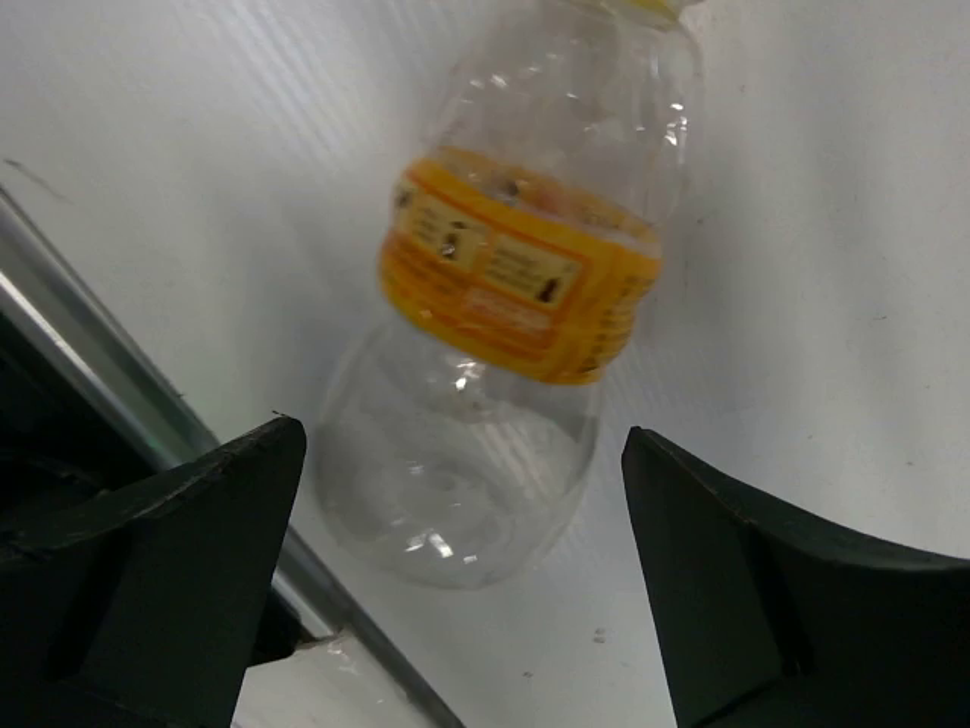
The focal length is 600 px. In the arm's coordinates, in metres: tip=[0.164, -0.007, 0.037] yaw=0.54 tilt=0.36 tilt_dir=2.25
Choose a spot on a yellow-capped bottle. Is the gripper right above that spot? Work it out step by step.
Yellow-capped bottle: pixel (520, 254)
Spot straight below the gripper: (470, 373)
Error right in the image: about 0.013 m
Error up in the image: about 0.053 m
Image right, in the arm's axes = (cos(yaw), sin(yaw)) = (cos(0.54), sin(0.54)) = (0.858, 0.514)
Image up, in the arm's axes = (-sin(yaw), cos(yaw)) = (-0.514, 0.858)
Move = error right * image right + error up * image up = 0.013 * (0.858, 0.514) + 0.053 * (-0.514, 0.858) = (-0.016, 0.052) m
New position = tip + move = (0.164, -0.007) + (-0.016, 0.052) = (0.148, 0.045) m
Distance to move = sqrt((-0.016)^2 + 0.052^2) = 0.054 m
Lined up (within 0.02 m)? 0.054 >= 0.02, so no
